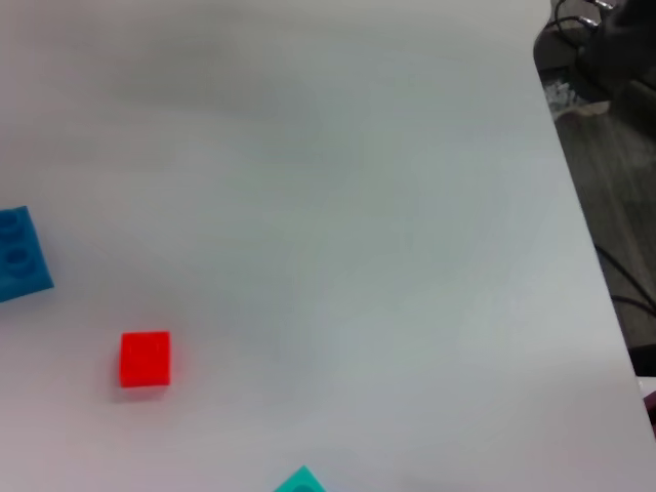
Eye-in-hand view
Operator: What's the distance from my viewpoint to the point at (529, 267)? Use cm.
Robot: 26.4 centimeters
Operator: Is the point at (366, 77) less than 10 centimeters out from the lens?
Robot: No
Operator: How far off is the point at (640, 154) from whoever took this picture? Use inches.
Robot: 60.8 inches
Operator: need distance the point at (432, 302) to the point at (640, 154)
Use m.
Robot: 1.515 meters
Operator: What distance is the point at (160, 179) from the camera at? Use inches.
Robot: 10.2 inches
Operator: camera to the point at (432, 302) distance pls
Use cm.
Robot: 24.6 centimeters
